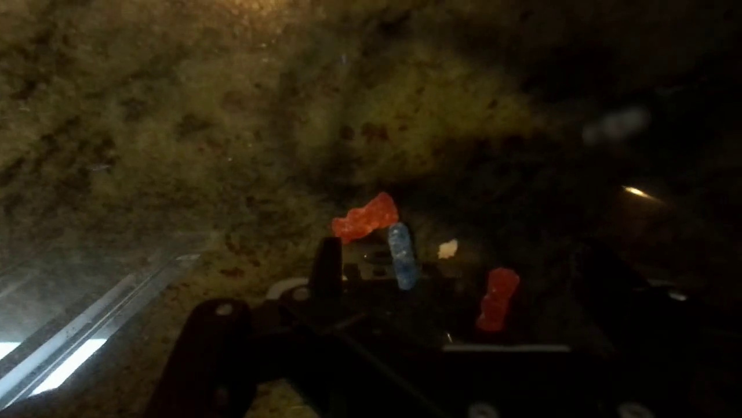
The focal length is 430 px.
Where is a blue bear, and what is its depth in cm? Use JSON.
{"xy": [402, 256], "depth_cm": 18.1}
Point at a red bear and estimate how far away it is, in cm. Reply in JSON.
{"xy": [365, 219], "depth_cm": 18.2}
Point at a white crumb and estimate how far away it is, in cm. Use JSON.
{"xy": [448, 250], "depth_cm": 18.8}
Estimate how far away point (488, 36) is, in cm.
16.0
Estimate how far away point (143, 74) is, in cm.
16.7
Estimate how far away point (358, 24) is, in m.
0.159
